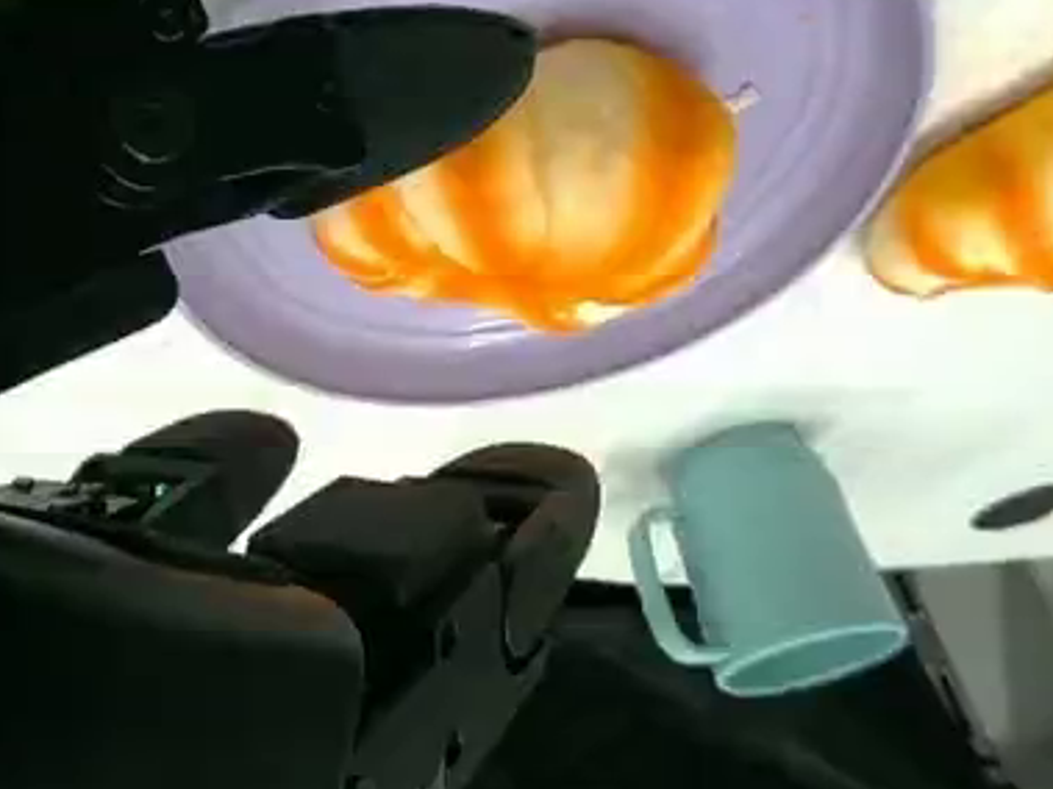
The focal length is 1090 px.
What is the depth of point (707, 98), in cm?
25.4
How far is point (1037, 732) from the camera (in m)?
1.45
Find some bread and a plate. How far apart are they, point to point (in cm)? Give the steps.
Bread: at (568, 215), depth ~ 24.8 cm
Plate: at (801, 4), depth ~ 25.8 cm
Gap across the image ~ 7.8 cm
Depth gap = 25.8 - 24.8 = 1.0 cm
Distance = sqrt(gap across the image**2 + depth gap**2) = sqrt(7.8**2 + 1.0**2) = 7.9 cm
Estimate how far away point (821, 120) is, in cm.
29.0
